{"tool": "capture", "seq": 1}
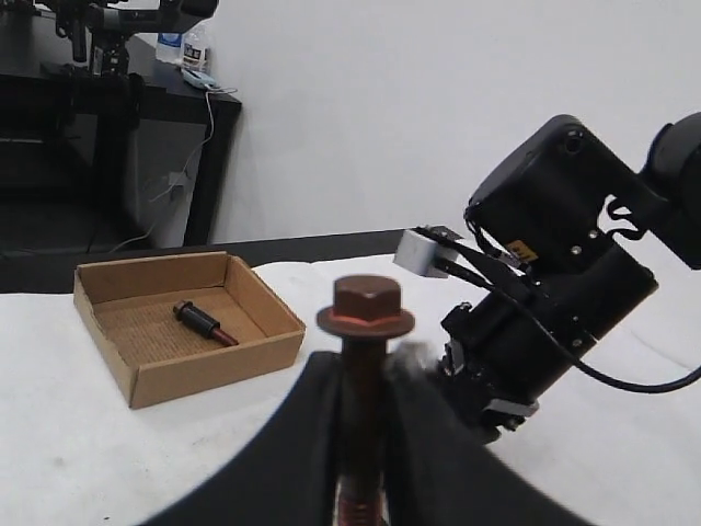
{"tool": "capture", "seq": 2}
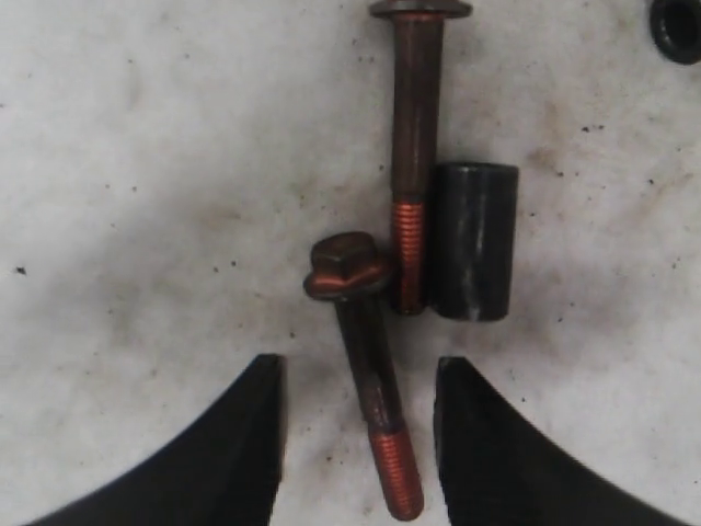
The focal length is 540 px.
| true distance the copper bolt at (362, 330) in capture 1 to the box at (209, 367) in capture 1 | 36.9 centimeters |
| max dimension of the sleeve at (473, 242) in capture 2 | 3.4 centimeters |
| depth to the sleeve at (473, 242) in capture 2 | 11.5 centimeters |
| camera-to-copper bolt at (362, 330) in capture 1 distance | 9.9 centimeters |
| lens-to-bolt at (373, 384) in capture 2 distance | 12.5 centimeters |
